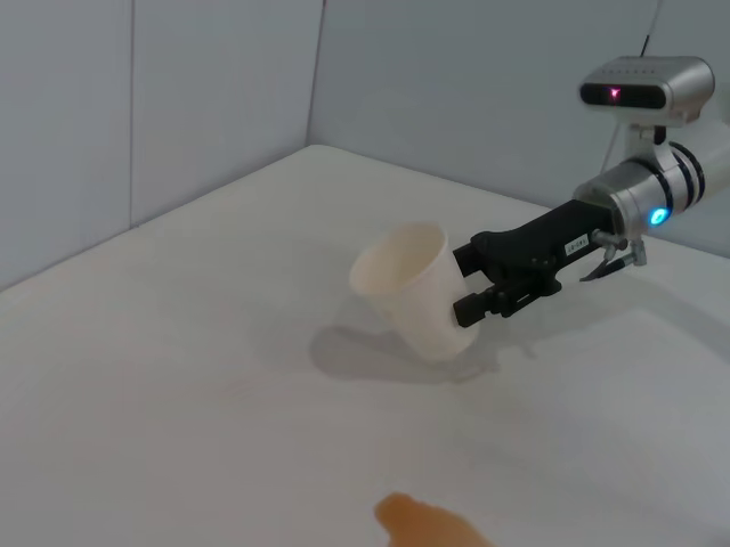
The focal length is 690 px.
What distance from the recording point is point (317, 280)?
2.040ft

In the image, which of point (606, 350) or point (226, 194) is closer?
point (606, 350)

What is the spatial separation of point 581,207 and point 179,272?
0.33 m

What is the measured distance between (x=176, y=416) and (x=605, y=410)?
31.2 cm

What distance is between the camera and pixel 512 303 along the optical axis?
1.568 feet

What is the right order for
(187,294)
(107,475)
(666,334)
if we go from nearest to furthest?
(107,475) → (187,294) → (666,334)

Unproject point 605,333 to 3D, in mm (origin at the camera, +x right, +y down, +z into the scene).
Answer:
(224, 51, 631)

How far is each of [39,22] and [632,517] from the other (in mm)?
496

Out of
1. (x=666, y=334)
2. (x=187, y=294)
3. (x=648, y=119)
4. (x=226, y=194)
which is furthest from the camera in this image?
(x=226, y=194)

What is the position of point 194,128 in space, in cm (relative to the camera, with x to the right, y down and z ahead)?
(-15.9, -14.6, 68.3)

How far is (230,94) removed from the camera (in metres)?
0.73

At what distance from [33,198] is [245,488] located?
27.8 centimetres

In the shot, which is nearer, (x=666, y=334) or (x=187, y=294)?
(x=187, y=294)

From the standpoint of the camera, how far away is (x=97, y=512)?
1.183ft

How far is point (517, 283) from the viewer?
47.7 centimetres

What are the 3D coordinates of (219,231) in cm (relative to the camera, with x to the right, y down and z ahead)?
(-13.3, -4.3, 67.2)

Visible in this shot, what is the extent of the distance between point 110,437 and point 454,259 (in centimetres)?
24.7

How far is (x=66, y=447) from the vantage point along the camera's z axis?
396 millimetres

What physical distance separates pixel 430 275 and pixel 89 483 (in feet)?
0.78

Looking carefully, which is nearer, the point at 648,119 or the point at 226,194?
the point at 648,119

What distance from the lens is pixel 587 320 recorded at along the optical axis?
2.125 ft

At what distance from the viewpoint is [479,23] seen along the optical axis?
0.82m

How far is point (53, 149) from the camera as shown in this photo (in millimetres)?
518
